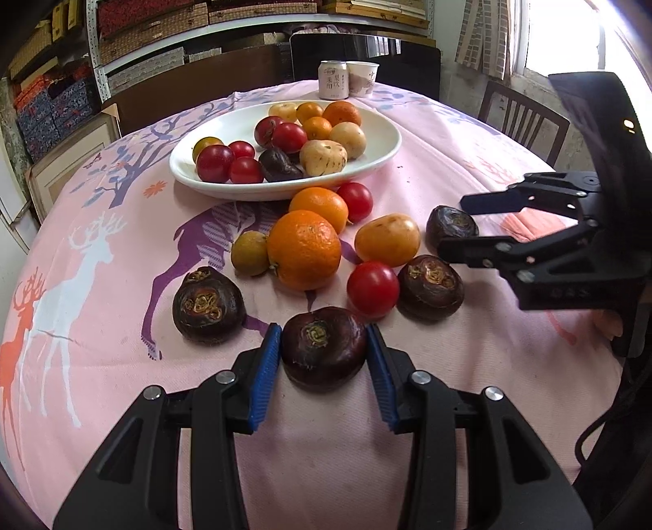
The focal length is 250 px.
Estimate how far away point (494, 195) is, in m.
0.155
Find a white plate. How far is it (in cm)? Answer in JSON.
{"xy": [234, 126], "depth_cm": 30.0}
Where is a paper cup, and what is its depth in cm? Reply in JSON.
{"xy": [361, 72], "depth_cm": 41.1}
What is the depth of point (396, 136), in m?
0.230
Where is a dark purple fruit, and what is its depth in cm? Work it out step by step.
Pixel: (322, 343)
Edge pixels: (282, 360), (366, 338)
Apparent span = sqrt((366 - 282)^2 + (360 - 338)^2) = 87 px
Actual span ≈ 4.0 cm
Distance from the camera = focal length * actual span / apparent span = 250 * 4.0 / 87 = 11.5 cm
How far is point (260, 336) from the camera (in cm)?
13.4
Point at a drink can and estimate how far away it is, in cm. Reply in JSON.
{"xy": [333, 74], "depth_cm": 40.1}
